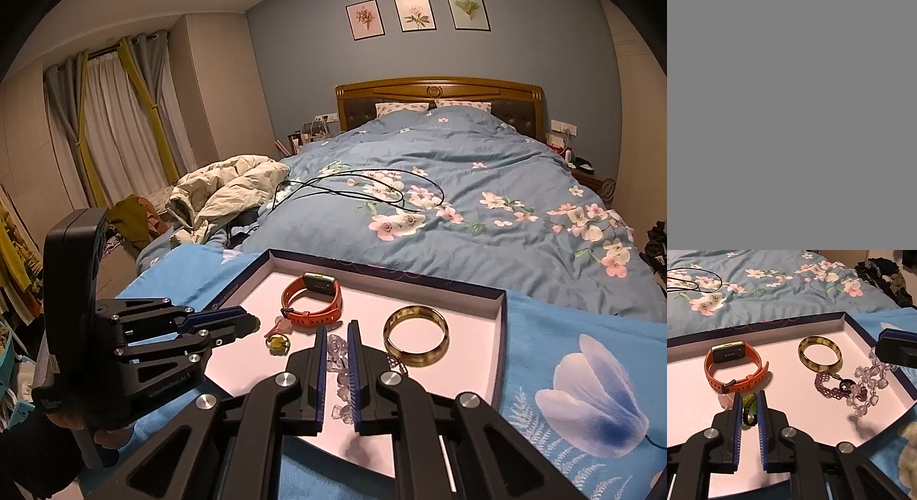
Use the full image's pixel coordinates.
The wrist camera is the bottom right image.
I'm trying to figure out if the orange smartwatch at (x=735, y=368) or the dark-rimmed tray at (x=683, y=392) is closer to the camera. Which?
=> dark-rimmed tray
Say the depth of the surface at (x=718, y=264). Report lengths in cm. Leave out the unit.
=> 74.0
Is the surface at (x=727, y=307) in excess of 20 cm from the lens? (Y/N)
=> Y.
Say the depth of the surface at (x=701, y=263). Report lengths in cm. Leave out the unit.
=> 69.6
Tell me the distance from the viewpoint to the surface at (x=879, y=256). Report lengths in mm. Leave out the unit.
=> 1464
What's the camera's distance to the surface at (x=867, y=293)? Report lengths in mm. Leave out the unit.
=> 656
